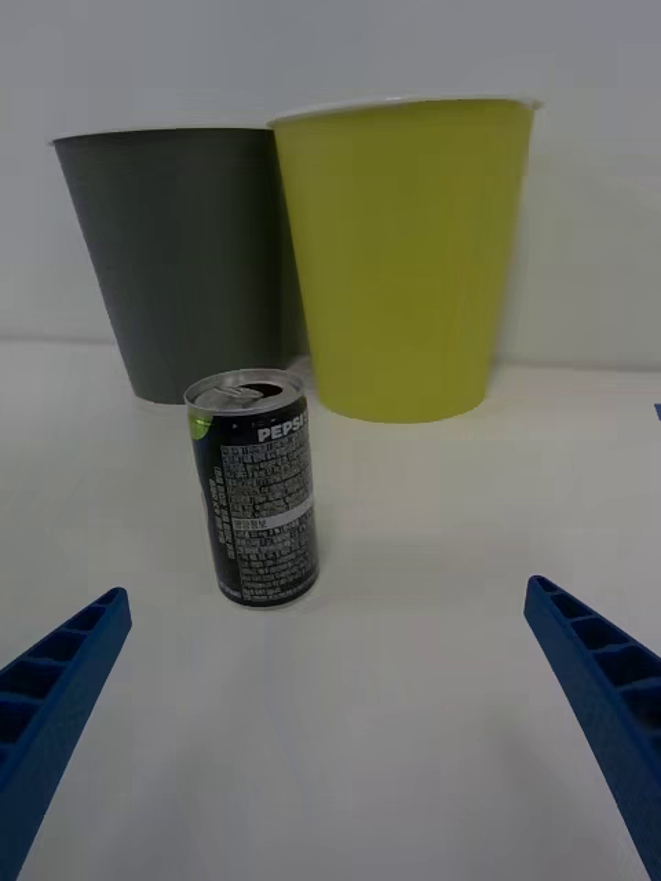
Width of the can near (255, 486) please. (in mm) That'd be about 48 millimetres.
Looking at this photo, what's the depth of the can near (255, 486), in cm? About 22.6 centimetres from the camera.
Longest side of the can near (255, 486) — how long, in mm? Maybe 112 millimetres.
